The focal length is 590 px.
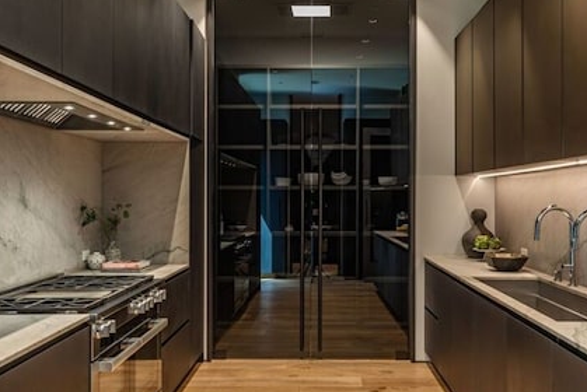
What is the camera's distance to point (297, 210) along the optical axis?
4.89 metres

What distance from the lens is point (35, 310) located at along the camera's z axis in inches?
92.8

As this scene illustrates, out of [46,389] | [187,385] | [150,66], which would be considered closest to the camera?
[46,389]

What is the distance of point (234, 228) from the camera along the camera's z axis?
489 centimetres

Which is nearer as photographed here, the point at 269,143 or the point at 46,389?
the point at 46,389

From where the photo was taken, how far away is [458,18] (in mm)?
4747

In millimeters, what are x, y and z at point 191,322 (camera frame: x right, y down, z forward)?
(-731, 909, 4287)

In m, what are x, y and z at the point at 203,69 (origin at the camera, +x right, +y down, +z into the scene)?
(-0.71, -1.00, 4.70)

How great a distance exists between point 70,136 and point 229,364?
2.16 meters

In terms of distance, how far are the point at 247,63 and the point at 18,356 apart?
137 inches

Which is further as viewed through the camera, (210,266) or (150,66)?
(210,266)

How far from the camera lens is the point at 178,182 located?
14.0 feet

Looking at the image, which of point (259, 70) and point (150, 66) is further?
point (259, 70)

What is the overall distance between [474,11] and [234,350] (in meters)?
3.35

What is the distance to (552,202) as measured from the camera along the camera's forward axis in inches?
138

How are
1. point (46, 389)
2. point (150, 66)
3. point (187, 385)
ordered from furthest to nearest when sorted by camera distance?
1. point (187, 385)
2. point (150, 66)
3. point (46, 389)

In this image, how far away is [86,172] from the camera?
3881 mm

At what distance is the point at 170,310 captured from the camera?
11.9 feet

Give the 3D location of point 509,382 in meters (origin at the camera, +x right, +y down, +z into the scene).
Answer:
(0.94, 0.81, 2.56)

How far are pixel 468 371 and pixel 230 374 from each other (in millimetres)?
1887

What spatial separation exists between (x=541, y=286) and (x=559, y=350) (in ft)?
4.89

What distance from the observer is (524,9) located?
3154mm

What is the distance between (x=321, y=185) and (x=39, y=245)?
2345mm
